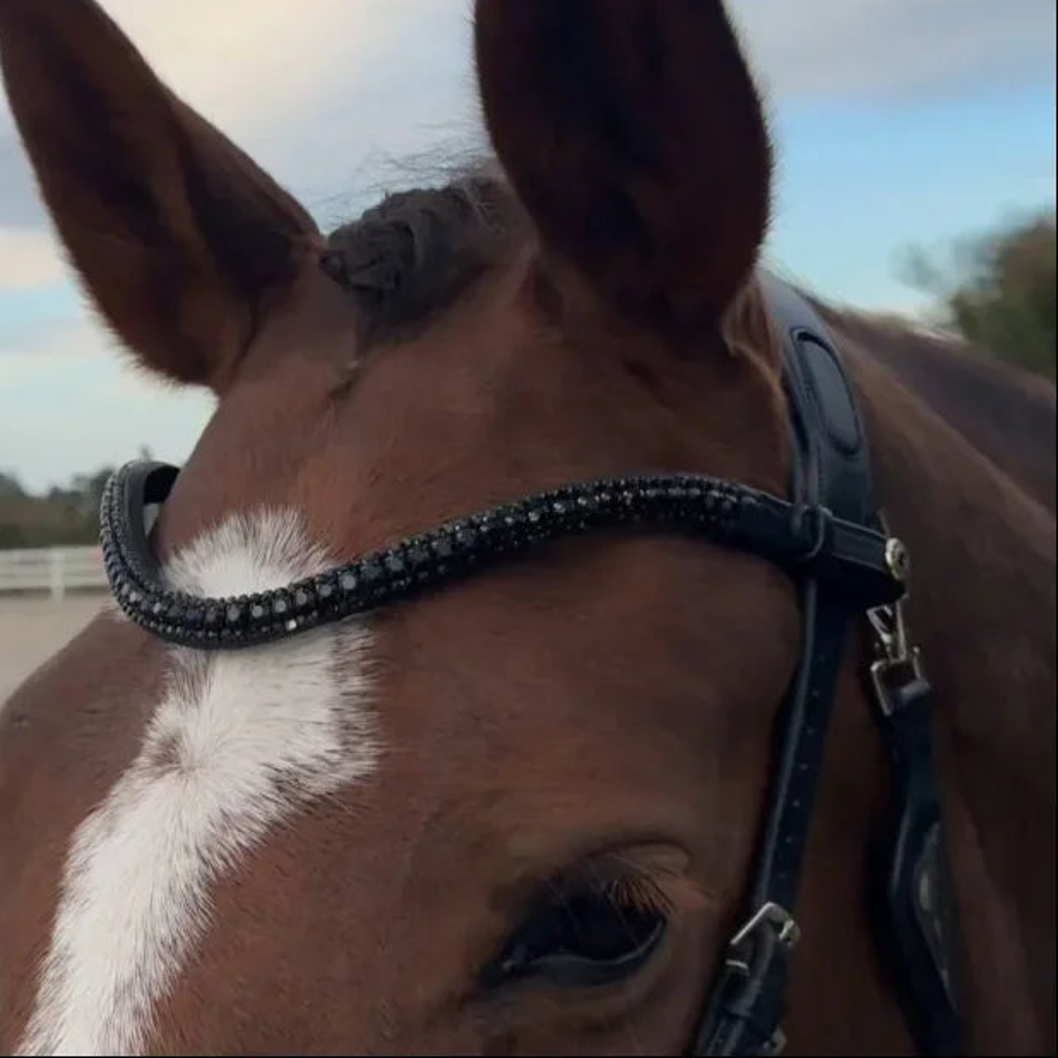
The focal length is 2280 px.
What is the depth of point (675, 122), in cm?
84.0
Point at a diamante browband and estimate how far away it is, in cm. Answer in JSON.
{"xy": [478, 550], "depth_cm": 82.5}
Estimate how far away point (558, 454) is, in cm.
85.7
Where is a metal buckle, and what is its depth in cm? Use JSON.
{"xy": [892, 654], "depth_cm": 92.6}
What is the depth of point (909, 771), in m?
0.925
